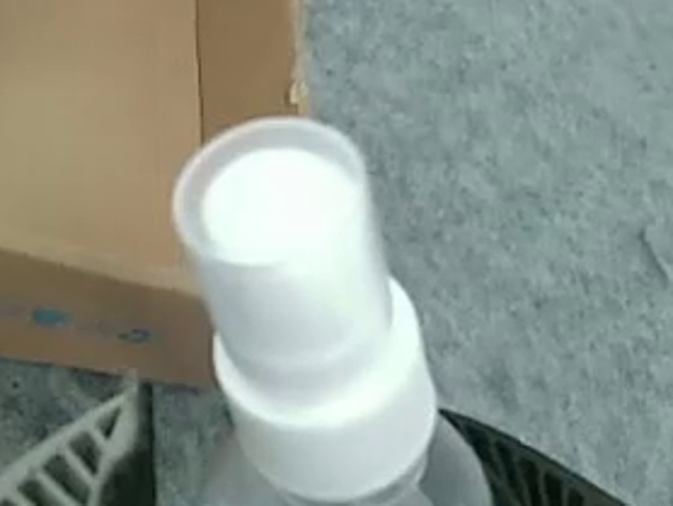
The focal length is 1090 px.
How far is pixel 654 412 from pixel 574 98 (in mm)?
123

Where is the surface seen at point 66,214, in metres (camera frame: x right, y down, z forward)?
(-0.066, -0.010, 0.267)

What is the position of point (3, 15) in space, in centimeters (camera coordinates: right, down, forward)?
(-8.6, -6.1, 28.3)

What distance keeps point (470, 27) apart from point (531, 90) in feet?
0.103

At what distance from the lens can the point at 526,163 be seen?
37.8cm

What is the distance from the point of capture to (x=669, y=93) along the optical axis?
0.453 meters

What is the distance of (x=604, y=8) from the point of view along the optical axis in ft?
1.492

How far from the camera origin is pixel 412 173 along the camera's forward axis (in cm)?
34.4

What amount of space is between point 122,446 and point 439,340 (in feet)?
0.687

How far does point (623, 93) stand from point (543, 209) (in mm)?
88

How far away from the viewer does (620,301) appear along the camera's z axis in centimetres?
37.4

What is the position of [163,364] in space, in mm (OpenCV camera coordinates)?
(-41, 26, 256)

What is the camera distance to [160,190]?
28.8 centimetres

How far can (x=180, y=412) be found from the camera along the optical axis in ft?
0.867

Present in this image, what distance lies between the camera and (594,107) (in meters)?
0.418

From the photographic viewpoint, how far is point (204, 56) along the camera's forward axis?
12.59 inches
